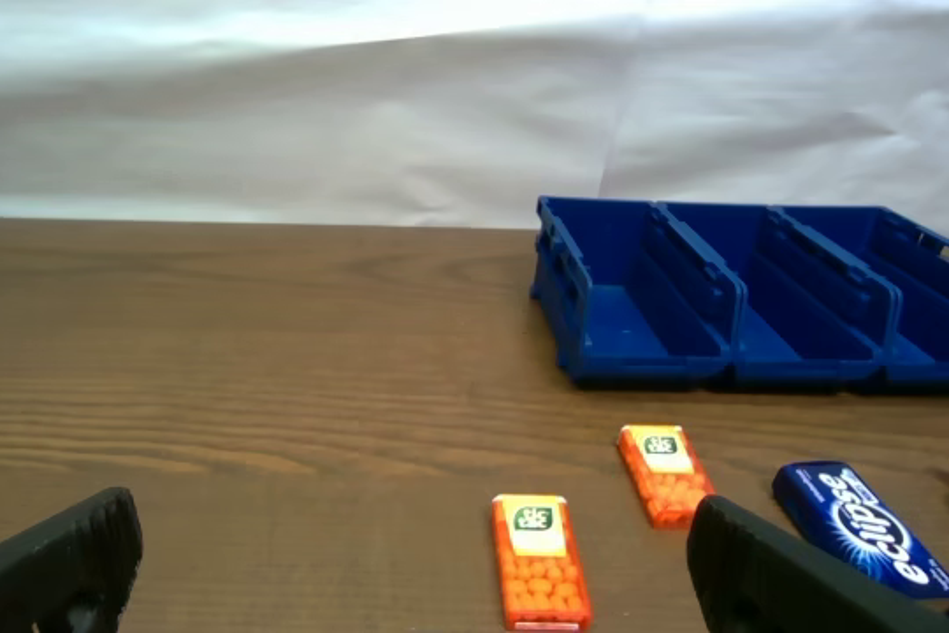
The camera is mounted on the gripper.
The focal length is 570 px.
The along-axis distance from the fingertips to the orange box at (545, 596) works out to 10.3 cm.
Relative to the end effector, the orange box at (545, 596) falls on the right.
